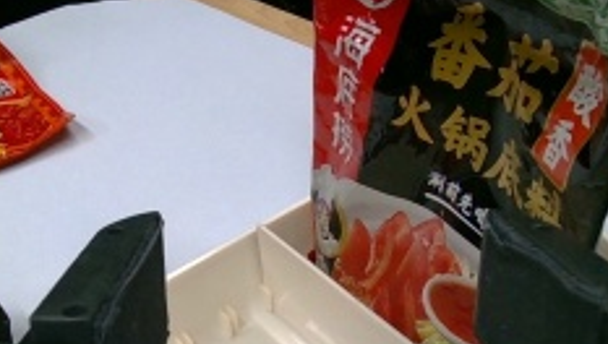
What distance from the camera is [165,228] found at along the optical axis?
34.1 cm

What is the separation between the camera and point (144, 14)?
0.60m

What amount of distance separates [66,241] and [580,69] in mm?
291

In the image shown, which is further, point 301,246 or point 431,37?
point 301,246

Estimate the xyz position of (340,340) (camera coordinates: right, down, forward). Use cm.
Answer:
(1.5, 7.3, 24.1)

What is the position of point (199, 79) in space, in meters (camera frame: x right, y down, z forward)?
(-0.090, -0.079, 0.491)

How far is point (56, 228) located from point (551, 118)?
0.965 feet

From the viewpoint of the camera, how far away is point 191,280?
246 mm

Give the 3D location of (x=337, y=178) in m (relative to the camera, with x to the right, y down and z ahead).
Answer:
(0.014, 0.003, 0.241)

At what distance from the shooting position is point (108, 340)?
6.6 cm

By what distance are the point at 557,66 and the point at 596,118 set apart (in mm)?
22

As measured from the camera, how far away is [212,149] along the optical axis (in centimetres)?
40.6

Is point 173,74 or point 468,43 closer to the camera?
point 468,43

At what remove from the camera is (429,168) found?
0.20 meters

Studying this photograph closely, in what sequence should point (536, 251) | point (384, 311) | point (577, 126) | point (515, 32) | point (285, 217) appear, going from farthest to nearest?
point (285, 217) → point (384, 311) → point (515, 32) → point (577, 126) → point (536, 251)

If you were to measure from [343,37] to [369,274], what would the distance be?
0.309ft

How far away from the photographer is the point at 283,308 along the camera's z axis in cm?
26.9

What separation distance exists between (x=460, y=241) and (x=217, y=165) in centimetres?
23.4

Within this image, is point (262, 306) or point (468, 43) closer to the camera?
point (468, 43)

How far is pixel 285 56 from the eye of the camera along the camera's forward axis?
525 millimetres

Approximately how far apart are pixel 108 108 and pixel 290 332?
270 mm

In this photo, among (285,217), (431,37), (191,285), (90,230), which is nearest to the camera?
(431,37)

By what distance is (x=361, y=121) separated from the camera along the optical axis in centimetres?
21.4
